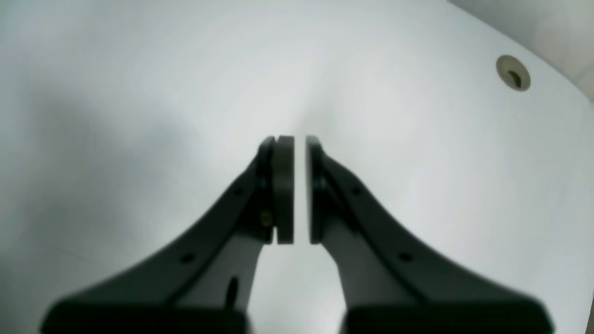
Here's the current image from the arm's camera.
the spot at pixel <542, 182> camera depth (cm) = 34
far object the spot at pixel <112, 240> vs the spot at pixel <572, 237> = spot at pixel <572, 237>
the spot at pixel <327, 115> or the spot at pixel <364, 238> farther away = spot at pixel <327, 115>
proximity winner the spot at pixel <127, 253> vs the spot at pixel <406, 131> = spot at pixel <127, 253>
